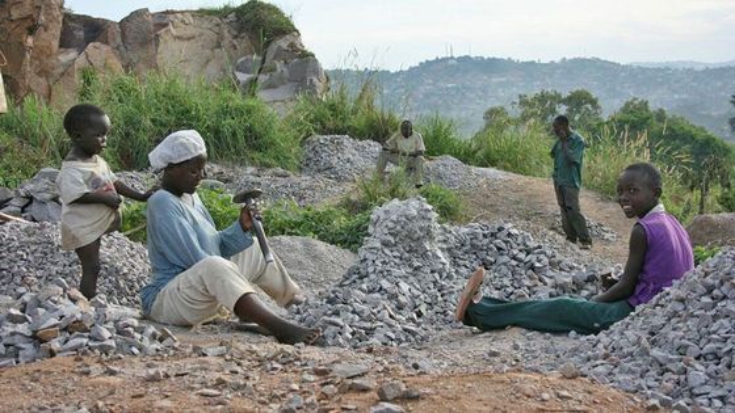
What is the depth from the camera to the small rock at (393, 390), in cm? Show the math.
Opposite edges: (377, 389), (405, 389)
Actual size across the view ~ 8.5 cm
Size in the image = 405 - 377 = 28 px
Focal length ~ 1010 px
Depth = focal length * actual size / size in the image = 1010 * 8.5 / 28 = 306.6 cm
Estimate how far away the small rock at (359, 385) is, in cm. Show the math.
Opposite edges: (348, 385), (374, 385)
Actual size across the view ~ 8.2 cm
Size in the image = 374 - 348 = 26 px
Depth = focal length * actual size / size in the image = 1010 * 8.2 / 26 = 318.5 cm
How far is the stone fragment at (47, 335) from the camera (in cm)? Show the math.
Opposite edges: (35, 336), (59, 331)
Actual size across the view ~ 9.4 cm
Size in the image = sqrt((59 - 35)**2 + (336 - 331)**2) = 25 px
Depth = focal length * actual size / size in the image = 1010 * 9.4 / 25 = 379.8 cm
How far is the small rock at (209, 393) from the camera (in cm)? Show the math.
Opposite edges: (196, 391), (221, 394)
Actual size across the view ~ 7.8 cm
Size in the image = sqrt((221 - 196)**2 + (394 - 391)**2) = 25 px
Depth = focal length * actual size / size in the image = 1010 * 7.8 / 25 = 315.1 cm
